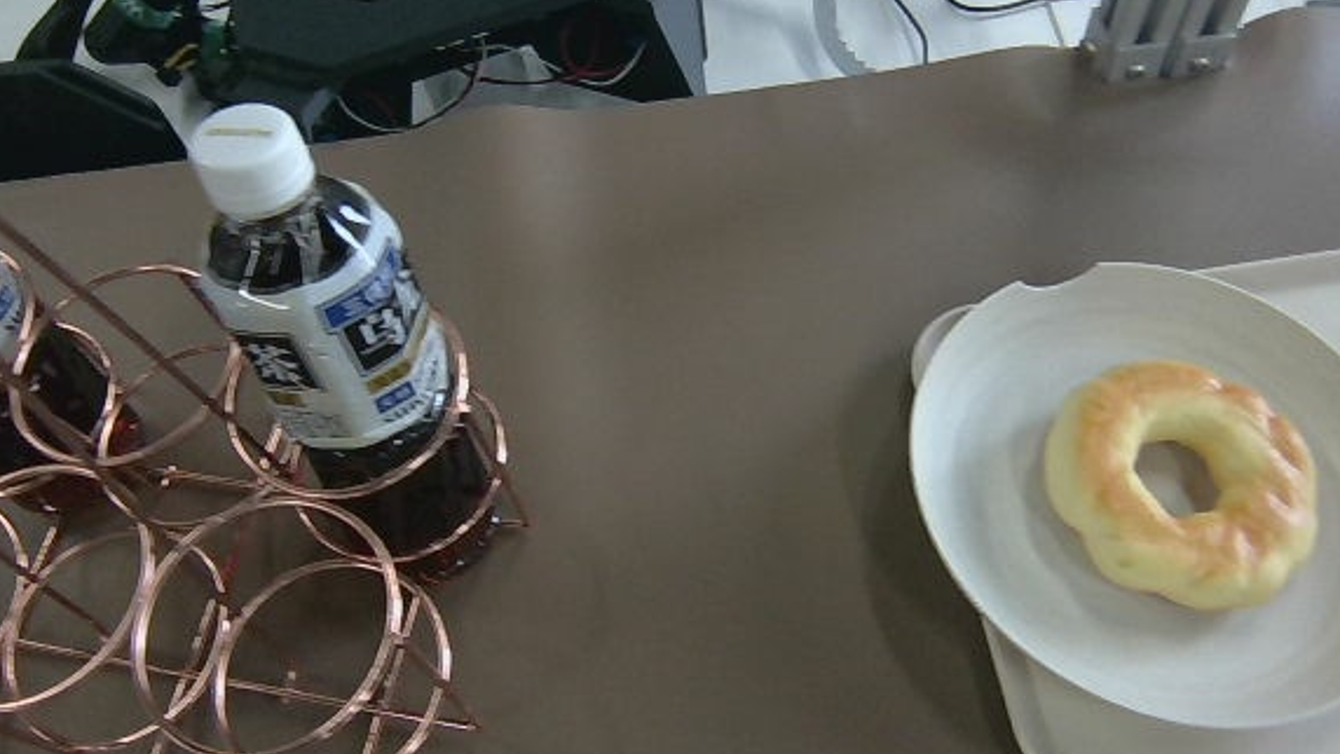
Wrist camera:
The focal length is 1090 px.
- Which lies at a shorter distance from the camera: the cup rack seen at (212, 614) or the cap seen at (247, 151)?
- The cap
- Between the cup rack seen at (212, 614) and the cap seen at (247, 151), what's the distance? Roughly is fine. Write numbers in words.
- Nine inches
